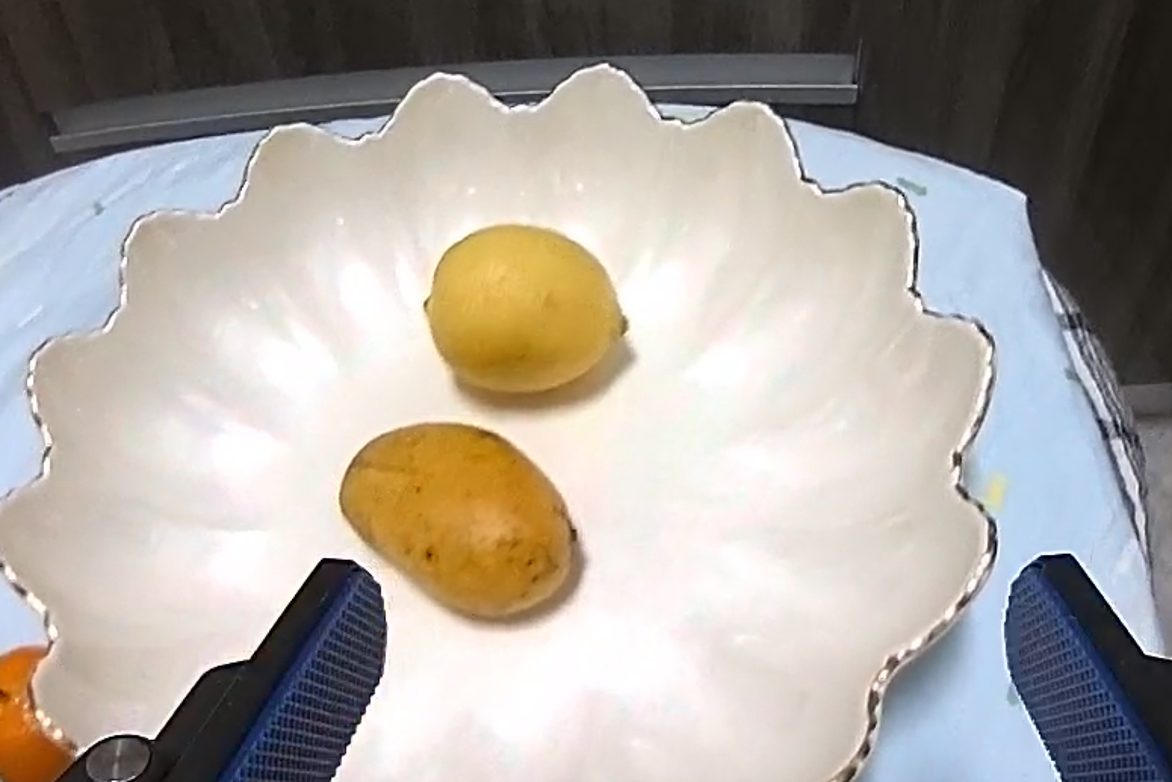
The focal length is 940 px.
[request] Scanning the photo bottom row first and moving up, which gets encountered later, the mango or the lemon?
[reply] the lemon
[request] To put the white scalloped bowl at [195, 421] at the image centre by sliding the object itself, should it move right or left?
[reply] right
